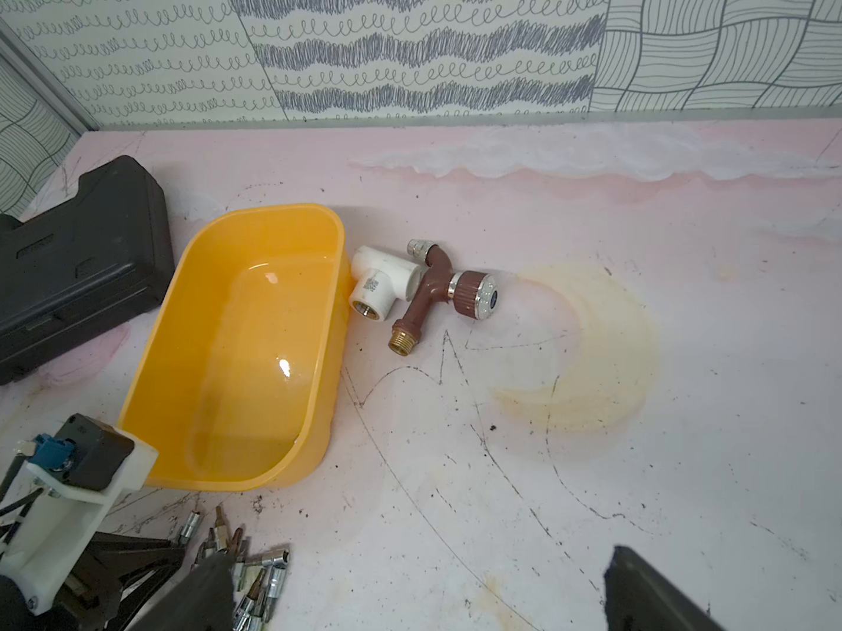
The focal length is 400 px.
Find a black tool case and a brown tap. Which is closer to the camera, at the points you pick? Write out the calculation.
Black tool case: at (45, 281), depth ≈ 40.2 cm
Brown tap: at (468, 288), depth ≈ 33.6 cm
Depths: 33.6 < 40.2
Closer: brown tap
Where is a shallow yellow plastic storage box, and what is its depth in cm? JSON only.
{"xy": [233, 391], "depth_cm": 37.7}
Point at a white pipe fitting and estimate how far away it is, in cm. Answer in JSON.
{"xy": [386, 275], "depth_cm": 36.2}
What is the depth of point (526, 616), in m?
0.261
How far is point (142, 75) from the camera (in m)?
0.572
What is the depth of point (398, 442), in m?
0.328
